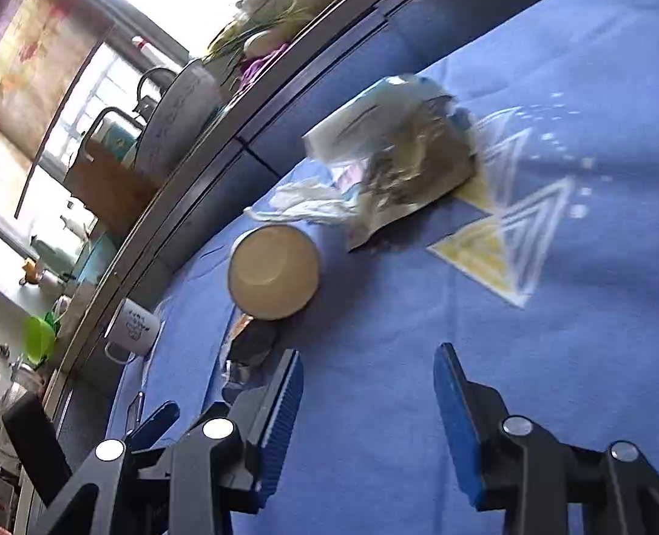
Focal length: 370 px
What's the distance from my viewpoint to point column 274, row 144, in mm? 737 mm
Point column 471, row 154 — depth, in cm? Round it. 21 cm
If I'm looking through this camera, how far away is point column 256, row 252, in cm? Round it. 27 cm
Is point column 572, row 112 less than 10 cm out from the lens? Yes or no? no
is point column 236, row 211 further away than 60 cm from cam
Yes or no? yes
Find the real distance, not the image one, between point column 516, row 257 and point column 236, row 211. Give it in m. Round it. 0.73 m
